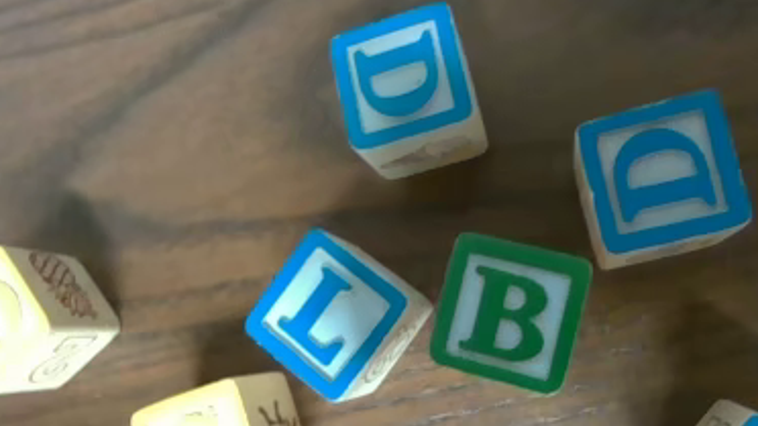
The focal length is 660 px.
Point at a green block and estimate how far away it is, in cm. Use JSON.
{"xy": [516, 288], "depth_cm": 14.3}
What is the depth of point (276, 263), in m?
0.189
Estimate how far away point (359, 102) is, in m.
0.157
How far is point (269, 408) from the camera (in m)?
0.169
